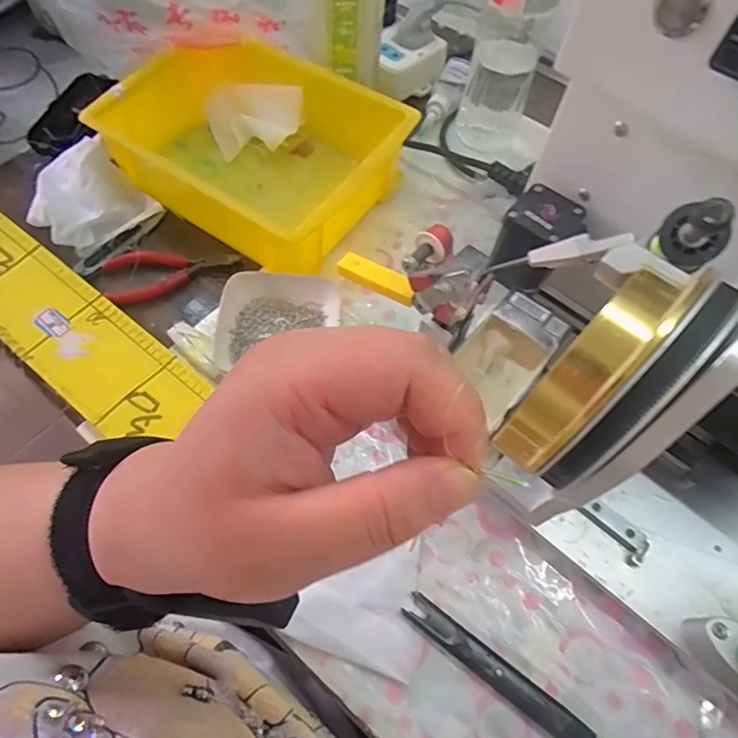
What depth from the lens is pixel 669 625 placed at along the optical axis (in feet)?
1.081

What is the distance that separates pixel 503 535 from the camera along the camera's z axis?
364 millimetres

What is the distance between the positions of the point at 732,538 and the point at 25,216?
0.613 m

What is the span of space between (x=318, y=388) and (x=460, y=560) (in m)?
0.270

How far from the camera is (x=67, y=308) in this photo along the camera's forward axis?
417 mm

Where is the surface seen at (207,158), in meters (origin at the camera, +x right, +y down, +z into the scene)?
(-0.159, -0.203, 0.511)

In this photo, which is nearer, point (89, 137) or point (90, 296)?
point (90, 296)

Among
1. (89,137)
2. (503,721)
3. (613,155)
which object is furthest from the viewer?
(89,137)

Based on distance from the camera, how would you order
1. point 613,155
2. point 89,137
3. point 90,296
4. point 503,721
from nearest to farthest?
1. point 503,721
2. point 613,155
3. point 90,296
4. point 89,137

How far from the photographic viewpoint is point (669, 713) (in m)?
0.320

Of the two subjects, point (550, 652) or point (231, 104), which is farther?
point (231, 104)

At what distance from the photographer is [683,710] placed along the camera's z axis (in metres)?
0.322

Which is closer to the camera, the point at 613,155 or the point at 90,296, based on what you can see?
the point at 613,155

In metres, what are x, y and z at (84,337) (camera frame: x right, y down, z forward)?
(-0.231, -0.025, 0.409)

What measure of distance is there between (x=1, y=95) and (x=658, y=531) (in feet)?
2.406

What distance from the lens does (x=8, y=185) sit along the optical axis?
0.501 meters

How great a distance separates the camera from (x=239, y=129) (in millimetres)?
530

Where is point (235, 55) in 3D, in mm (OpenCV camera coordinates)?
(-124, -287, 490)

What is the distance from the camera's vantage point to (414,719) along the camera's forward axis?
1.002 ft

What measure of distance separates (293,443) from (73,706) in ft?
0.510

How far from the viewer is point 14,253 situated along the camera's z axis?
442 millimetres

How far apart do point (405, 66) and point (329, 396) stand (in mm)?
519

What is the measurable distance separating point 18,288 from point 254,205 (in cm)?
22.2
